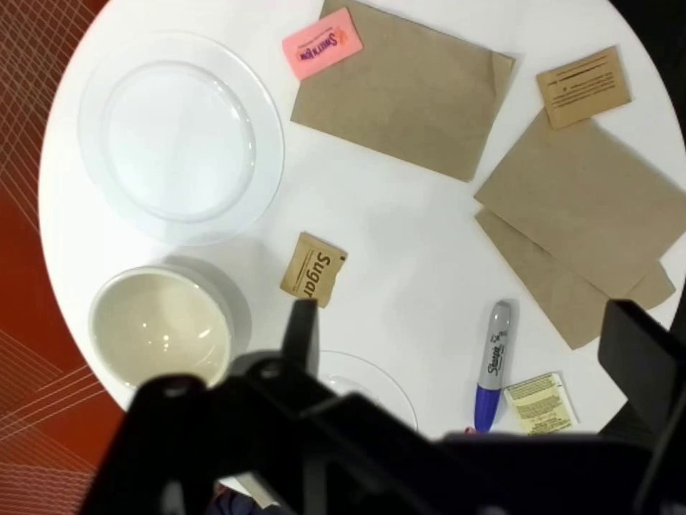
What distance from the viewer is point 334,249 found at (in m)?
0.489

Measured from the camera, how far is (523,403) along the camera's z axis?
0.518m

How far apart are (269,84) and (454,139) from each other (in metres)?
0.164

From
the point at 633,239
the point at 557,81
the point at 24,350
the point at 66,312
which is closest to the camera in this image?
the point at 557,81

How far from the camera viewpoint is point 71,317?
52.7 cm

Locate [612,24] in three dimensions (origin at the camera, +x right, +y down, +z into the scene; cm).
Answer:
(21.6, -18.6, 41.3)

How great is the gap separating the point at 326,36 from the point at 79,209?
0.274 m

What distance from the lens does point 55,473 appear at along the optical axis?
3.053 feet

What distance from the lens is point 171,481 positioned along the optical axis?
0.084m

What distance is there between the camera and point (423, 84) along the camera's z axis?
17.17 inches

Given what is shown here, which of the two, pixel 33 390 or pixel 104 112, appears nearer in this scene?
pixel 104 112

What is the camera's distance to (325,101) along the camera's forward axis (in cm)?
44.9

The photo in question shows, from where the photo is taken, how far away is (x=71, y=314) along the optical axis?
20.70 inches

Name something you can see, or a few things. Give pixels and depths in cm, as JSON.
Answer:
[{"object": "blue marker", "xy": [493, 366], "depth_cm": 49.7}, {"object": "bowl", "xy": [158, 325], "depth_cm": 51.9}]

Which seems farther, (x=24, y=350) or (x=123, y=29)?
(x=24, y=350)

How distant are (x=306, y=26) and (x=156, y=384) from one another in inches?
15.28

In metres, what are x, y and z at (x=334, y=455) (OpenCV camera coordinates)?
(-0.001, 0.033, 0.088)

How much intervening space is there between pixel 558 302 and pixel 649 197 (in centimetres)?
12.1
